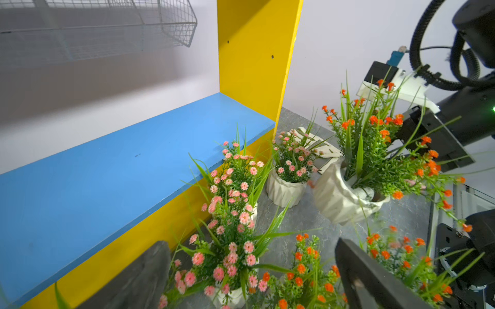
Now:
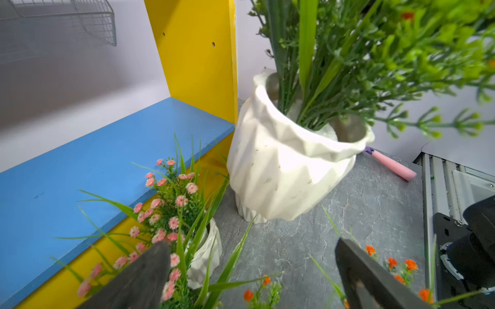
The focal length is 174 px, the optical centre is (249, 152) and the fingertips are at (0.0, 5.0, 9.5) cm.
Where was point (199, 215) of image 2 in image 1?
[257, 186]
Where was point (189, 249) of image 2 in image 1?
[252, 206]
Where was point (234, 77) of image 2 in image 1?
[284, 85]
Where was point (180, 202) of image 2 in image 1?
[252, 171]
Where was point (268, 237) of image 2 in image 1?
[293, 219]
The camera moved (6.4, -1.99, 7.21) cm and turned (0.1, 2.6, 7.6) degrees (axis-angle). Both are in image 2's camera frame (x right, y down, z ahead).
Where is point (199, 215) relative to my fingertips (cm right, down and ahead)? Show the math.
Match in image 1: (257, 186)
Lens distortion: small
With the camera's turn undone = (257, 186) rotated by (-0.1, -2.6, -7.6) degrees = (254, 185)
Shift in x = 254 - 199 = 55 px
Pixels from centre = 254 - 249 = 5 px
Depth = (focal length * move right - pixels from centre * move ahead) / shift = (174 * 6.4 - 5 * 7.21) / 55 = (1113.6 - 36.05) / 55 = 1077.55 / 55 = 19.6 cm
Right of the camera ~ -5.6 cm
Down from the camera ~ 6.7 cm
From the fingertips = (right, down, depth) - fingertips = (-5.6, 6.7, 19.6) - (0.0, 5.0, 9.5) = (-5.6, 1.7, 10.1) cm
Would closing now pinch that exact spot? no
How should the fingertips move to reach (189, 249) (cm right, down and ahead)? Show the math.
Match in image 1: (252, 206)
Lens distortion: small
With the camera's turn undone = (252, 206) rotated by (-0.1, -2.6, -7.6) degrees = (251, 206)
Shift in x = 251 - 189 = 62 px
Pixels from centre = 251 - 249 = 2 px
Depth = (focal length * move right - pixels from centre * move ahead) / shift = (174 * 6.4 - 2 * 7.21) / 62 = (1113.6 - 14.42) / 62 = 1099.18 / 62 = 17.7 cm
Right of the camera ~ -6.1 cm
Down from the camera ~ 9.2 cm
From the fingertips = (right, down, depth) - fingertips = (-6.1, 9.2, 17.7) - (0.0, 5.0, 9.5) = (-6.1, 4.2, 8.2) cm
Would closing now pinch that exact spot? no
